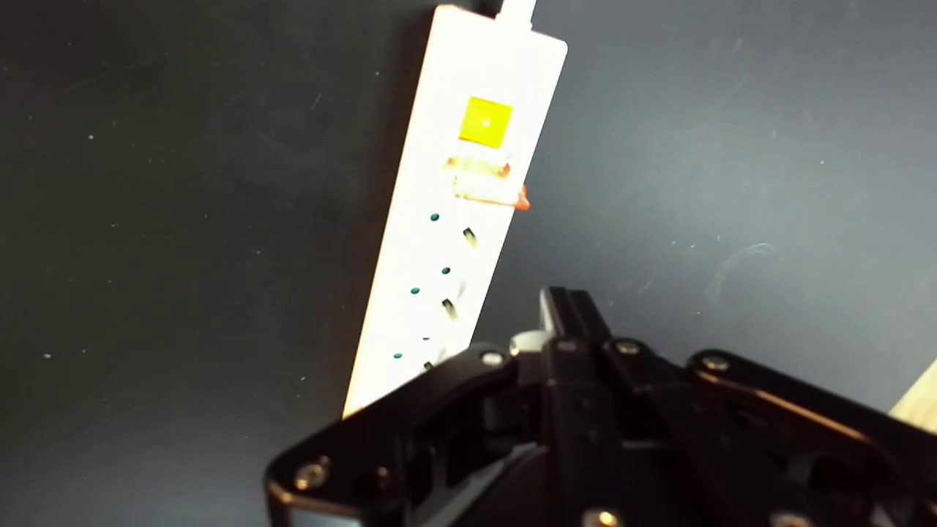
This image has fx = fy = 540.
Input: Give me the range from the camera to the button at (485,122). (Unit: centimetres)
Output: 22.2 cm, roughly.
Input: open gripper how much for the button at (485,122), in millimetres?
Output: roughly 18 mm
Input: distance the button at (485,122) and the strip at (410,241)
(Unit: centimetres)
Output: It comes to 6.5 cm.
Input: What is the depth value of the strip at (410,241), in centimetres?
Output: About 24.9 cm.
